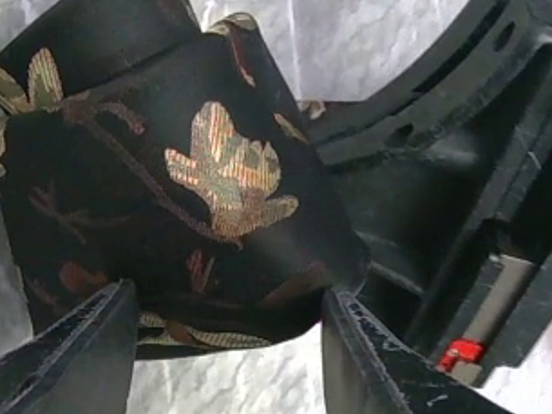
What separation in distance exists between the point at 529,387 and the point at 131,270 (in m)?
0.379

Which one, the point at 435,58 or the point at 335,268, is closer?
the point at 335,268

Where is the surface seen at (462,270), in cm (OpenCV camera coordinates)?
(4.7, 1.6, 18.0)

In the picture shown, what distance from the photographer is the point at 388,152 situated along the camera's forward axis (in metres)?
0.174

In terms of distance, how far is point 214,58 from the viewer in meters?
0.136

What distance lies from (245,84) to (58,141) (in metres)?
0.039

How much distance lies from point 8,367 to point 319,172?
7.9 cm

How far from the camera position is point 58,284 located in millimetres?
157

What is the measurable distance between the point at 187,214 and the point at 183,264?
0.039ft

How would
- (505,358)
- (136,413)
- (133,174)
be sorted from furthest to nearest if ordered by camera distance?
(136,413), (505,358), (133,174)

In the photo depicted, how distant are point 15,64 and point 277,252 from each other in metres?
0.067

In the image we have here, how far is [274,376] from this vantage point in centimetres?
26.5

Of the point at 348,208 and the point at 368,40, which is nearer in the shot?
the point at 348,208

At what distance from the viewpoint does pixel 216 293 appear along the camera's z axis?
5.76 inches

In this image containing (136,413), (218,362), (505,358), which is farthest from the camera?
(218,362)

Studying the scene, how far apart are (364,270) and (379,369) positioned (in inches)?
2.49

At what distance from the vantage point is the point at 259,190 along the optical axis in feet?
0.463

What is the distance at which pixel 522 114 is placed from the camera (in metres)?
0.158

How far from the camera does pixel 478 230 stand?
175 mm

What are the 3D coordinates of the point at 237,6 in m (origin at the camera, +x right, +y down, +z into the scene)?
(-0.014, -0.071, 0.253)

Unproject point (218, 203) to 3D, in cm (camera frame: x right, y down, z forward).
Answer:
(-1.1, -0.1, 13.9)

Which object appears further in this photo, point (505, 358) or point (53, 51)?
point (505, 358)

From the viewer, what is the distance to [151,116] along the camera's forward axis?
0.133m
